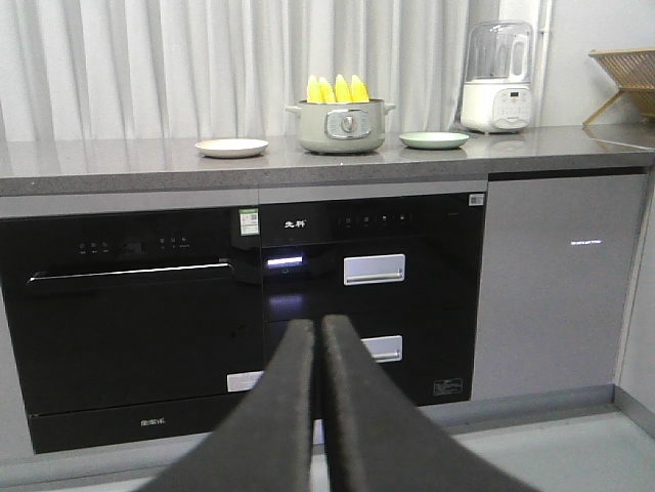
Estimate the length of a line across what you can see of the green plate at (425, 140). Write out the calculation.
True size ~ 18.2 cm
Edge pixels: (400, 140), (467, 140)
Size in pixels = 467 - 400 = 67 px
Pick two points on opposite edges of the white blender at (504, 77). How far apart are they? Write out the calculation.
True size ~ 22.3 cm
Edge pixels: (463, 76), (530, 78)
Size in pixels = sqrt((530 - 463)**2 + (78 - 76)**2) = 67 px
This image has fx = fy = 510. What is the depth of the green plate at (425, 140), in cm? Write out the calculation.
Depth = focal length * true size / size in pixels = 510 * 18.2 / 67 = 138.5 cm
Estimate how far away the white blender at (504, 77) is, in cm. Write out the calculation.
Depth = focal length * true size / size in pixels = 510 * 22.3 / 67 = 169.7 cm
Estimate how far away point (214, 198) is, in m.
1.182
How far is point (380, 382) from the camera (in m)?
0.088
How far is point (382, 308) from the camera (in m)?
1.345
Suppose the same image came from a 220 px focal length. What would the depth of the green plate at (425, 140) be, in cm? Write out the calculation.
Depth = focal length * true size / size in pixels = 220 * 18.2 / 67 = 59.8 cm
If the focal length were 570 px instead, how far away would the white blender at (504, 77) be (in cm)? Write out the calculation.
Depth = focal length * true size / size in pixels = 570 * 22.3 / 67 = 189.7 cm
